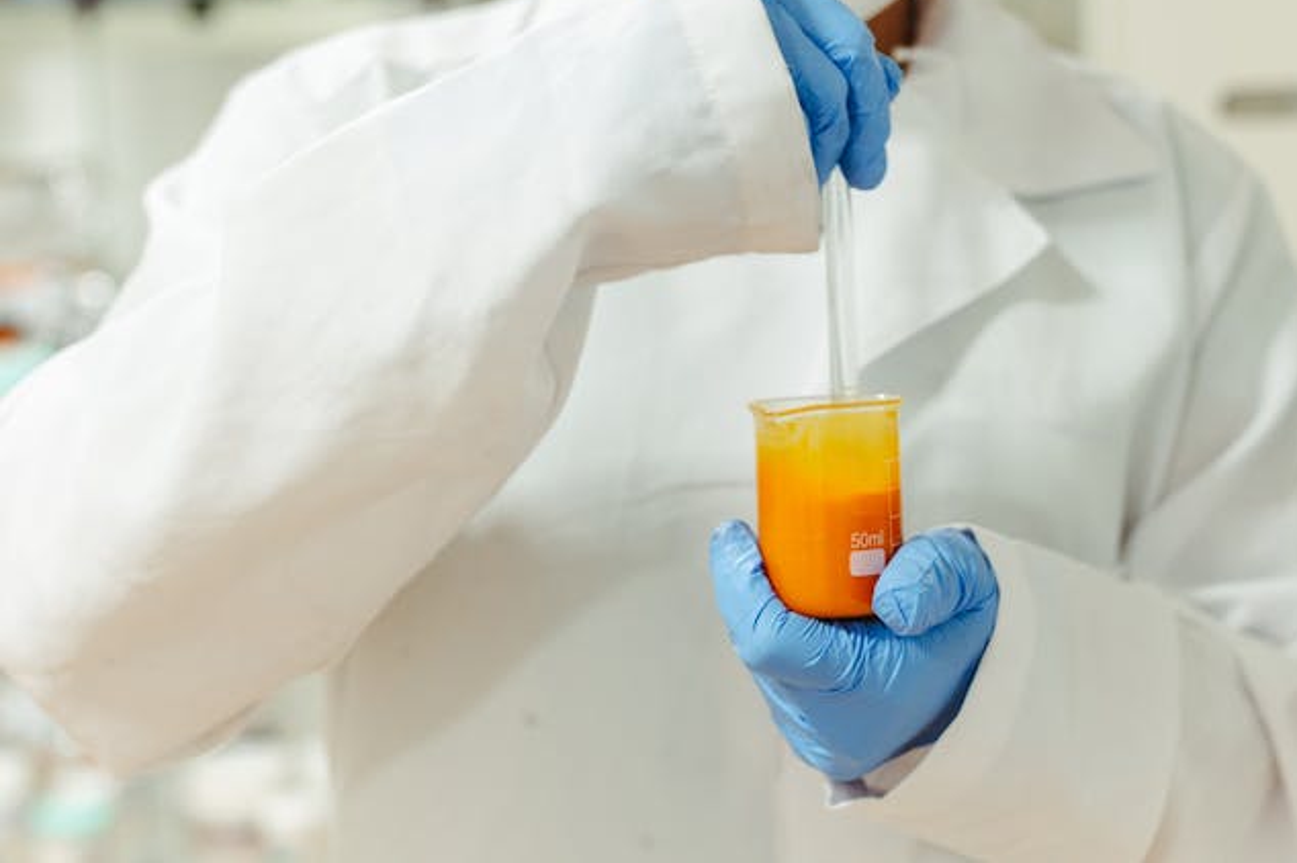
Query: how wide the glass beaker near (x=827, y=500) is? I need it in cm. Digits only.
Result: 4.5
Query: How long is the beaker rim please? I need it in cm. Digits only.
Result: 4.7
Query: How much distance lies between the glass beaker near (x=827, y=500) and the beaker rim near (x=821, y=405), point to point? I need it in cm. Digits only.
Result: 3.1
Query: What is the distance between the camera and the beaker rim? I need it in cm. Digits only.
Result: 86.8
